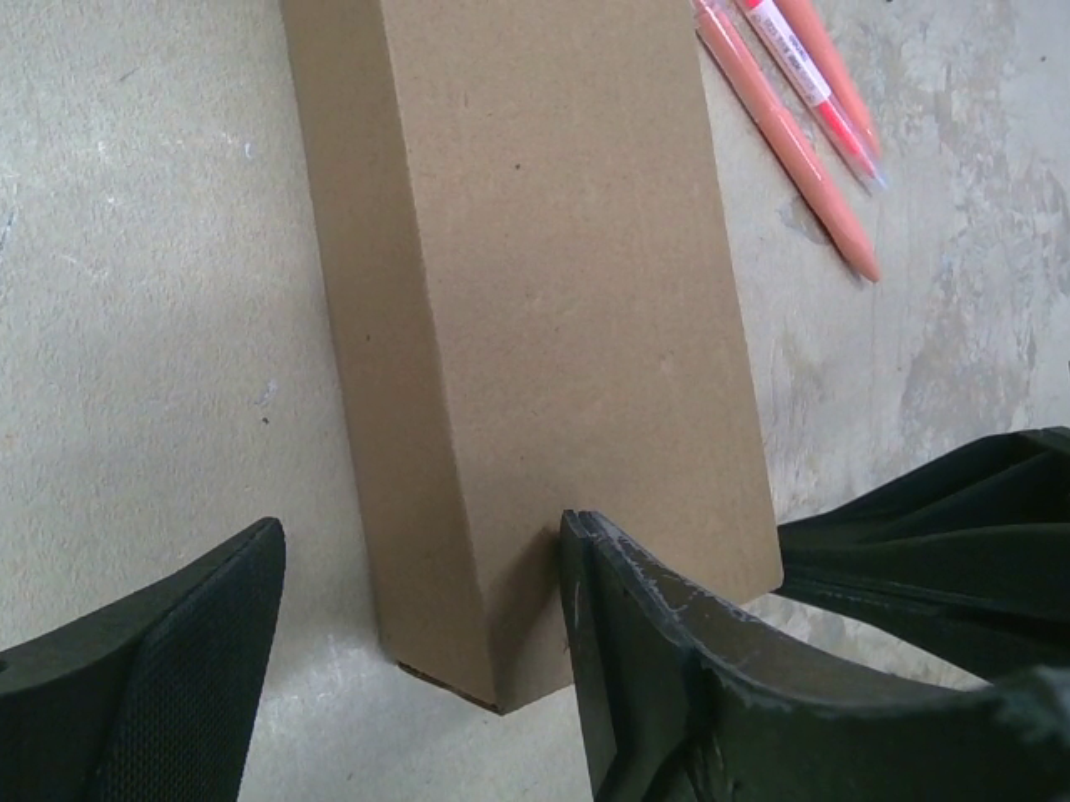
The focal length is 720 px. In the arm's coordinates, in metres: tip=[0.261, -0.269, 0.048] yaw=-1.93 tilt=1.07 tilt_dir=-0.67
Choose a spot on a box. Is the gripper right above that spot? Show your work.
Box: pixel (539, 326)
Where the gripper would land: (430, 525)
Gap right in the picture ≈ 0.018 m
Gap up in the picture ≈ 0.042 m
Picture right, in the arm's axes = (cos(yaw), sin(yaw)) = (cos(-1.93), sin(-1.93)) = (-0.352, -0.936)
Picture up, in the arm's axes = (-sin(yaw), cos(yaw)) = (0.936, -0.352)
Move = gap right × picture right + gap up × picture up = 0.018 × (-0.352, -0.936) + 0.042 × (0.936, -0.352) = (0.033, -0.032) m
Target = tip + move = (0.261, -0.269) + (0.033, -0.032) = (0.294, -0.301) m
Length of the move = √(0.033² + (-0.032)²) = 0.046 m
Lined up (within 0.02 m)? 0.046 ≥ 0.02, so no
